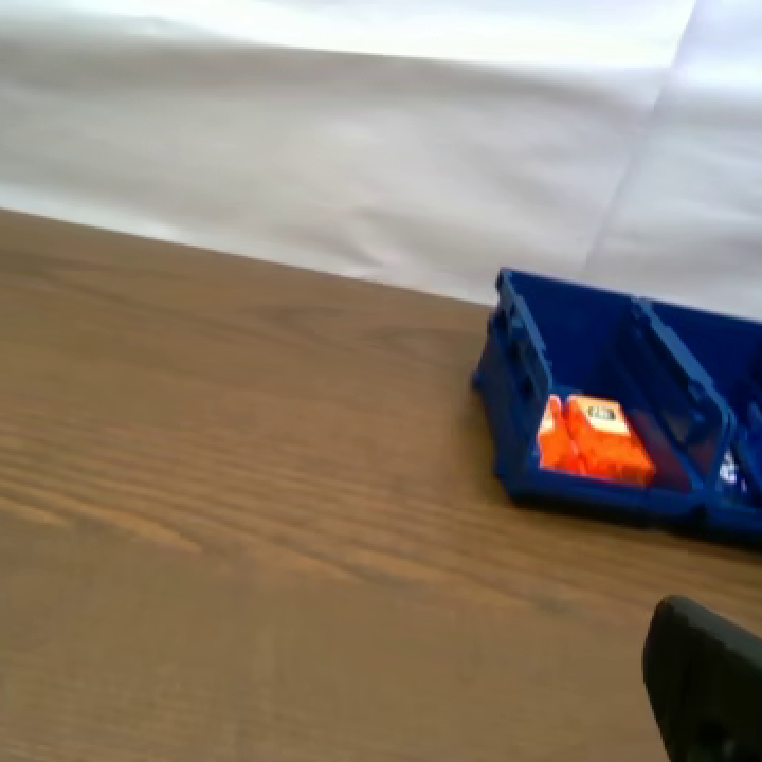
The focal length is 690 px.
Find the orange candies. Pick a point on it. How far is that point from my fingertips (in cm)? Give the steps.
Where the fingertips would meet: pixel (302, 636), depth ≈ 9.6 cm
Orange candies: pixel (595, 432), depth ≈ 39.6 cm
Forward = object depth − fingertip depth = 39.6 − 9.6 = 30.0 cm
Right of the fingertips ≈ 17.1 cm
Down from the fingertips ≈ -0.7 cm
Straight-line distance = √(forward² + right² + down²) = √(30.0² + 17.1² + (-0.7)²) = 34.5 cm
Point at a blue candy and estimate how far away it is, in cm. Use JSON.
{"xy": [758, 458], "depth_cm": 39.9}
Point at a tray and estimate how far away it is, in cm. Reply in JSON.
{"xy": [517, 392], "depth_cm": 39.9}
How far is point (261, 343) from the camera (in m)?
0.496
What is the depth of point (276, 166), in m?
0.570
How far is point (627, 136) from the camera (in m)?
0.527
